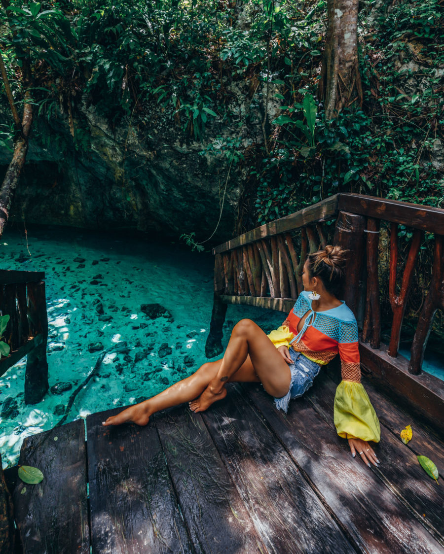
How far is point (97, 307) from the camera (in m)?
4.97
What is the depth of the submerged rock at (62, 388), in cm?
350.0
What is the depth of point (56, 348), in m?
4.08
